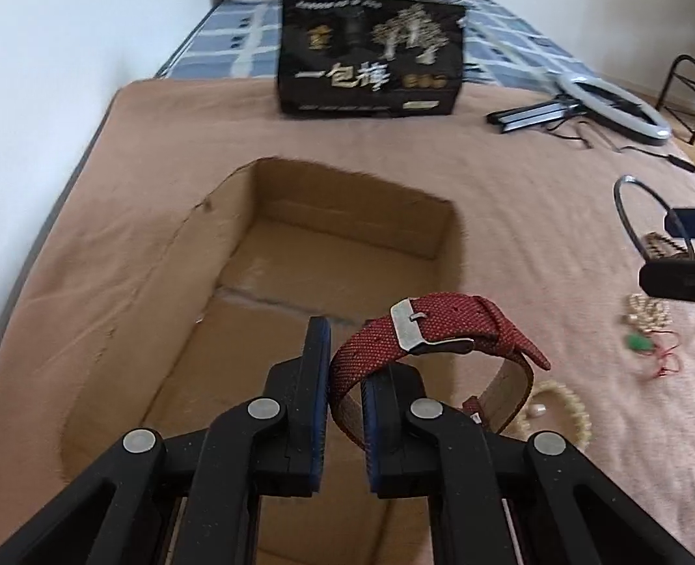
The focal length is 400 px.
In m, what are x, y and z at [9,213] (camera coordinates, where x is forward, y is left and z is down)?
(0.259, 0.300, -0.048)

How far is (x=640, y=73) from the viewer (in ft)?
5.049

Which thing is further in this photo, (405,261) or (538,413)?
(405,261)

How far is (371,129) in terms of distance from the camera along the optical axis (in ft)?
1.471

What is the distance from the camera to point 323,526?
191 millimetres

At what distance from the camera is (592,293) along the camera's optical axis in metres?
0.313

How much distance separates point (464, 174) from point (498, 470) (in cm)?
38.2

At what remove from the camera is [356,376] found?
0.319 feet

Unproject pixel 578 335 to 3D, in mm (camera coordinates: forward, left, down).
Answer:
(285, -185, 48)

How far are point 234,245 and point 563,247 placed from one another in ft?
0.977

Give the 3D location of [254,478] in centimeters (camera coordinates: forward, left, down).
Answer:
(6.9, 1.7, 3.8)

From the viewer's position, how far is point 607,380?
0.850 ft

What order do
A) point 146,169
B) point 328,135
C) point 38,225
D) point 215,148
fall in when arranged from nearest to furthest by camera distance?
point 38,225 → point 146,169 → point 215,148 → point 328,135

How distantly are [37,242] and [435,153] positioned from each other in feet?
1.422

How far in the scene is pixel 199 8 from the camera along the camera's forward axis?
75.7 centimetres

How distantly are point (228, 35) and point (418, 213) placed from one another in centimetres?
67.5

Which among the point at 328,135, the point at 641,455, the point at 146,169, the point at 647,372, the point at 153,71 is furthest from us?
the point at 153,71

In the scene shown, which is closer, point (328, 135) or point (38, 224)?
point (38, 224)

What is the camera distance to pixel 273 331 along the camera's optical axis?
26.7cm

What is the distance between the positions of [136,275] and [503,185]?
0.366m

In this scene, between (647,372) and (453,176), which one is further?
(453,176)

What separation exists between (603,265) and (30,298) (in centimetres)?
51.4

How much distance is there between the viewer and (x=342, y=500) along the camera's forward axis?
201 mm
